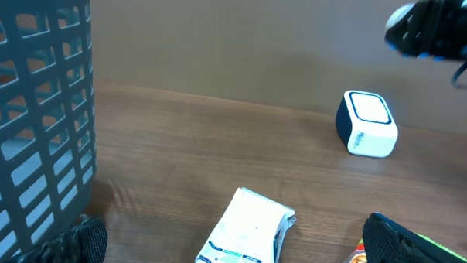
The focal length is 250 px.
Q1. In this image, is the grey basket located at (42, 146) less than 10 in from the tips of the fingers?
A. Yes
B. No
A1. A

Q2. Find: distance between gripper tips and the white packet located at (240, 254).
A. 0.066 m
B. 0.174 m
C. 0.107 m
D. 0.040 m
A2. B

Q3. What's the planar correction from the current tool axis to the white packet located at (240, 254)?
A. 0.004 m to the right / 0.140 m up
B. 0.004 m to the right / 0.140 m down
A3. B

